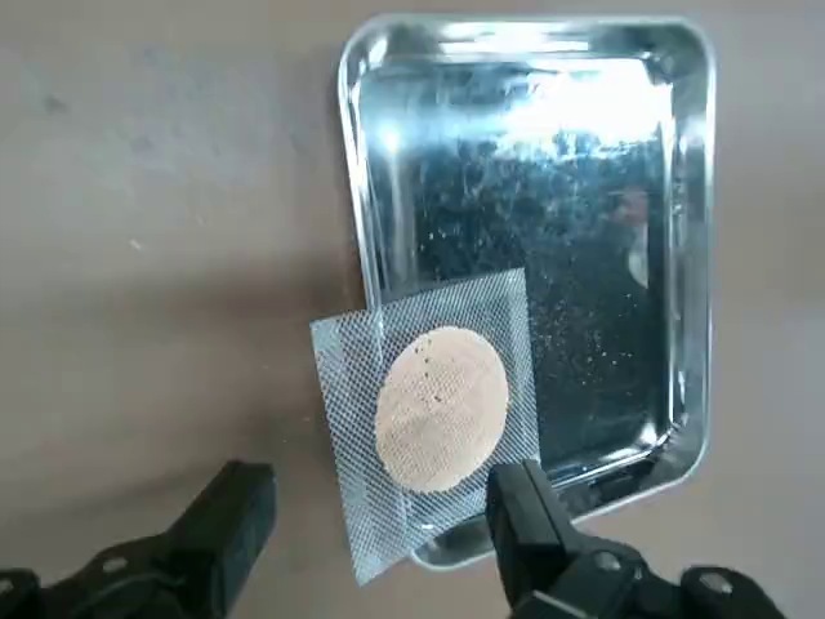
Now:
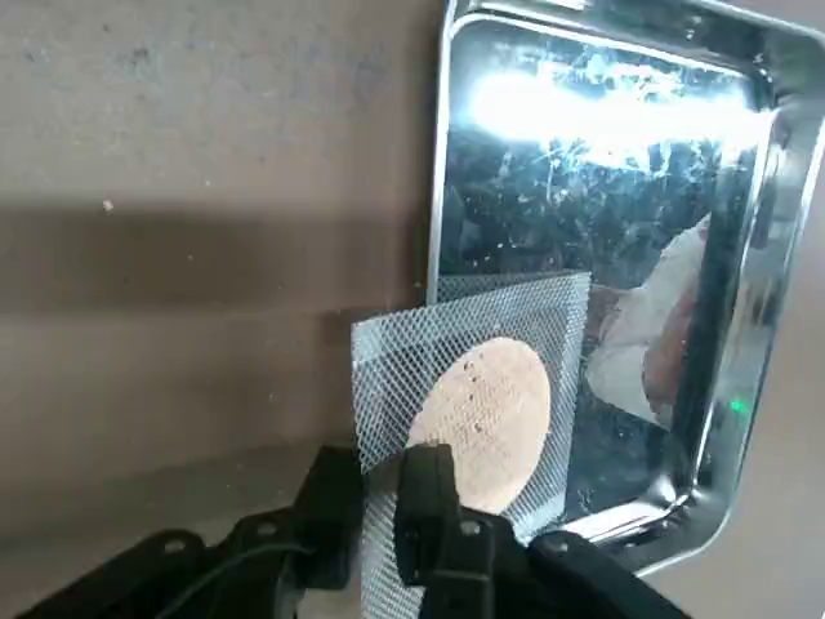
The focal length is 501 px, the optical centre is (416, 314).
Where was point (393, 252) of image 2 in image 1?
[344, 254]
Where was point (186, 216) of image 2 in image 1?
[187, 251]
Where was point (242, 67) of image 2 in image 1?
[210, 144]
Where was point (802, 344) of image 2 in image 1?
[764, 284]
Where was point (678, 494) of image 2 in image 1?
[660, 435]
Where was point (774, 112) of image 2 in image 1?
[669, 87]
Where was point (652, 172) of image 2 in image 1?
[560, 156]
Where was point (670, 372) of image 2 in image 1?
[622, 323]
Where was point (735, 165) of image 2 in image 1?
[644, 137]
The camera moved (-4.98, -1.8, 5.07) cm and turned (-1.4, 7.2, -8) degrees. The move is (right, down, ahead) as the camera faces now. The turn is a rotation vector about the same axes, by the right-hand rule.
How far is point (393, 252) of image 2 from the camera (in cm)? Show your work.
Match in image 1: (344, 254)
Lens distortion: small
Corrected for the turn = (344, 254) rotated by (1.4, -7.2, 8) degrees = (288, 226)
Disparity in x = 288 - 393 = -105 px
Pixels from centre = 288 - 416 = -128 px
Depth = (focal length · move right - pixels from centre · move ahead) / disparity = (501 · (-4.98) - (-128) · 5.07) / (-105) = (-2494.98 - (-648.96)) / (-105) = -1846.02 / (-105) = 17.6 cm
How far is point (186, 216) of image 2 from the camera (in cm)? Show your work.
Match in image 1: (187, 251)
Lens distortion: small
Corrected for the turn = (187, 251) rotated by (1.4, -7.2, 8) degrees = (118, 196)
Disparity in x = 118 - 186 = -68 px
Pixels from centre = 118 - 416 = -298 px
Depth = (focal length · move right - pixels from centre · move ahead) / disparity = (501 · (-4.98) - (-298) · 5.07) / (-68) = (-2494.98 - (-1510.86)) / (-68) = -984.12 / (-68) = 14.5 cm
